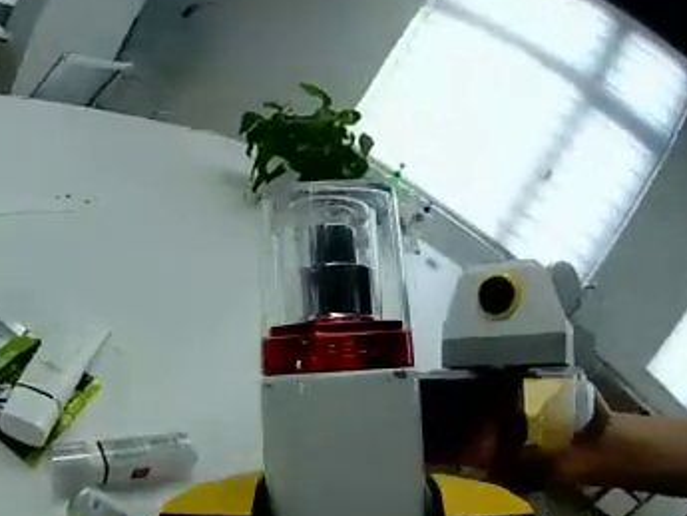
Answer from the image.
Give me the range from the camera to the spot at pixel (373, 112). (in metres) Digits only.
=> 2.59
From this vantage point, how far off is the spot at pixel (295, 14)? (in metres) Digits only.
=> 2.66
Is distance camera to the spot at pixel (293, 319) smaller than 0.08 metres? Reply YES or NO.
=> NO
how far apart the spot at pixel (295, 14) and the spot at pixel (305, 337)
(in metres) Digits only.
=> 3.13
